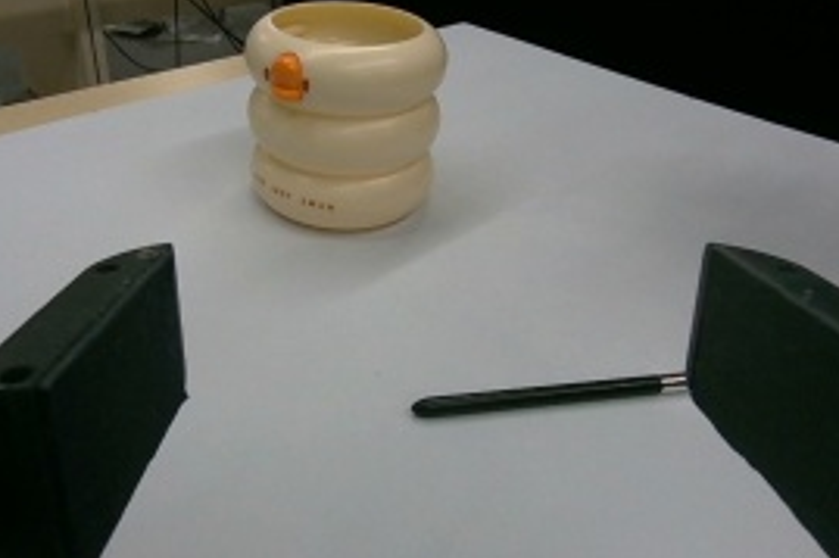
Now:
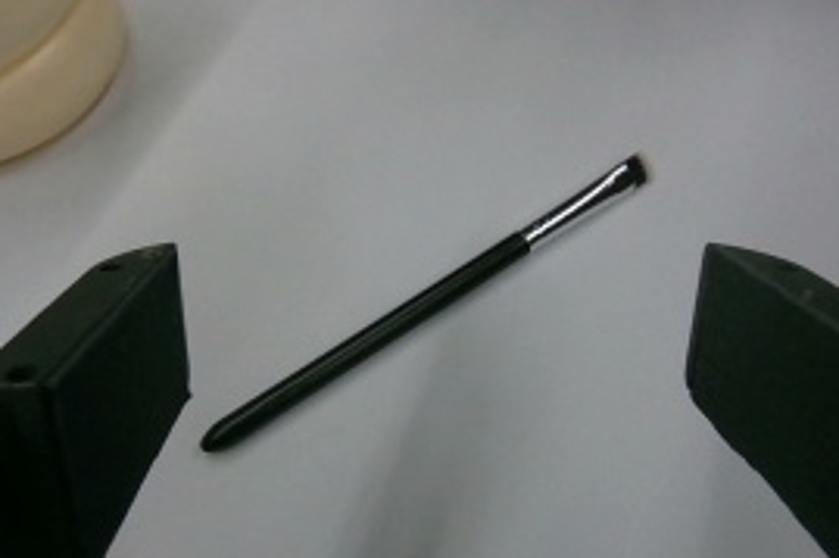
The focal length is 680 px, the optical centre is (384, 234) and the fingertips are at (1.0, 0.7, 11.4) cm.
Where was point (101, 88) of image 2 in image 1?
[403, 214]
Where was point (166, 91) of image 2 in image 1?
[442, 231]
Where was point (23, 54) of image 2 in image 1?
[379, 174]
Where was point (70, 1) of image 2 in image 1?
[412, 159]
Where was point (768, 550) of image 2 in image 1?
out of view
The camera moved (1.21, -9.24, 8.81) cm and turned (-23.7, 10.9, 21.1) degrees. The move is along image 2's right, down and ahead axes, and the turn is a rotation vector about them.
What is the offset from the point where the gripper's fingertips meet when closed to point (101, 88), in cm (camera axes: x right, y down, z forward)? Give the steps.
Same point in image 1: (403, 214)
Lens distortion: small
Corrected for the turn = (403, 214) rotated by (23.7, -10.9, -21.1) degrees = (203, -66)
Disparity in y = -66 - 88 = -154 px
Pixels from centre = -66 - 234 = -300 px
Depth = (focal length * move down - pixels from centre * move ahead) / disparity = (680 * (-9.24) - (-300) * 8.81) / (-154) = (-6283.2 - (-2643)) / (-154) = -3640.2 / (-154) = 23.6 cm
Right of the camera = (x - centre x) * depth / focal length = (101 - 384) * 23.6 / 680 = -9.8 cm
Down from the camera = (y - centre y) * depth / focal length = (88 - 234) * 23.6 / 680 = -5.1 cm
Offset = (right, down, depth) - fingertips = (-9.8, -5.1, 23.6) - (1.0, 0.7, 11.4) = (-10.8, -5.8, 12.2) cm
Would closing now pinch that exact spot? no
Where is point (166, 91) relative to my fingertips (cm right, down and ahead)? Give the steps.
Same point in image 1: (442, 231)
Lens distortion: small
Corrected for the turn = (442, 231) rotated by (23.7, -10.9, -21.1) degrees = (251, -61)
Disparity in y = -61 - 91 = -152 px
Pixels from centre = -61 - 234 = -295 px
Depth = (focal length * move down - pixels from centre * move ahead) / disparity = (680 * (-9.24) - (-295) * 8.81) / (-152) = (-6283.2 - (-2598.95)) / (-152) = -3684.25 / (-152) = 24.2 cm
Right of the camera = (x - centre x) * depth / focal length = (166 - 384) * 24.2 / 680 = -7.8 cm
Down from the camera = (y - centre y) * depth / focal length = (91 - 234) * 24.2 / 680 = -5.1 cm
Offset = (right, down, depth) - fingertips = (-7.8, -5.1, 24.2) - (1.0, 0.7, 11.4) = (-8.8, -5.8, 12.8) cm
Would closing now pinch that exact spot? no
